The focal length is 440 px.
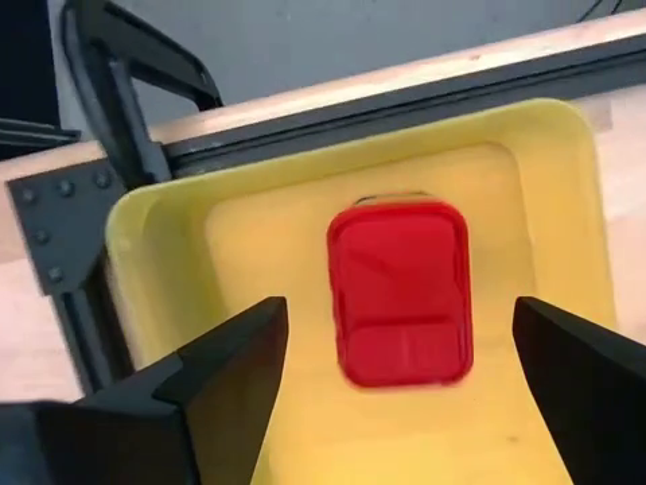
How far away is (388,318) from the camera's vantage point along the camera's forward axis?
0.144m

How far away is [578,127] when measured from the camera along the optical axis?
144 millimetres

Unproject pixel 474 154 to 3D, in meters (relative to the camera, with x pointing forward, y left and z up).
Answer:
(0.214, -0.076, 0.044)

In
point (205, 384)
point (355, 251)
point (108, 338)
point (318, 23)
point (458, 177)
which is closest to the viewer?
point (205, 384)

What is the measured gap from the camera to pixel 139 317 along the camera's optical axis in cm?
18.5

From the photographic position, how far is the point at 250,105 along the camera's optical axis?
9.21 inches

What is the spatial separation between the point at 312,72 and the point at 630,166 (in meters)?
0.650

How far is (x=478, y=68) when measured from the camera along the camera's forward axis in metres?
0.201

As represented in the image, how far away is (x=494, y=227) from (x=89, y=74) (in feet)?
0.643

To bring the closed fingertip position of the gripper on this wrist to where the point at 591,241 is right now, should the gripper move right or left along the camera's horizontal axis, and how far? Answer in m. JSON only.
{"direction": "right", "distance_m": 0.081}

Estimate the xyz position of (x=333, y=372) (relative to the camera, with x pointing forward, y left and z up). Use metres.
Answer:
(0.240, -0.006, -0.072)

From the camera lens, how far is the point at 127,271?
18.1cm

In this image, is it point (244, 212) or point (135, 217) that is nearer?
point (135, 217)

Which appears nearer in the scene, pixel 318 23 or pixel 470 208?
pixel 470 208

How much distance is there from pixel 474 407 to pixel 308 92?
191mm

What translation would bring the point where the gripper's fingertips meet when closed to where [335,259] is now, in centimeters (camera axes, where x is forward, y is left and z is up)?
(3.8, 1.5, 1.4)

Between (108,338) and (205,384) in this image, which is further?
(108,338)

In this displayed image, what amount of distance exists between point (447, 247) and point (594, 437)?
0.243 feet

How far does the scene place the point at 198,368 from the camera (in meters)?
0.069

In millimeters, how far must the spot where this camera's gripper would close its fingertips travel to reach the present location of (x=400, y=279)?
35

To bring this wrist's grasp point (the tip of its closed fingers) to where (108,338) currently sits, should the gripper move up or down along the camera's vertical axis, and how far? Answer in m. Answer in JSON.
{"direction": "down", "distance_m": 0.031}

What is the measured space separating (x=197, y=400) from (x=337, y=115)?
0.562ft

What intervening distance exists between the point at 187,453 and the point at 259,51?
0.812 metres

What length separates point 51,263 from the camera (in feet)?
0.754

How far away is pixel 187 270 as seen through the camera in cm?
22.0

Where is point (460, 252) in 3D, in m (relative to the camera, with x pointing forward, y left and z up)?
(0.138, -0.045, -0.003)

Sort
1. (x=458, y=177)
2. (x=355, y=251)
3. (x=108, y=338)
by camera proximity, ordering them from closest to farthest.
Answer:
1. (x=355, y=251)
2. (x=458, y=177)
3. (x=108, y=338)
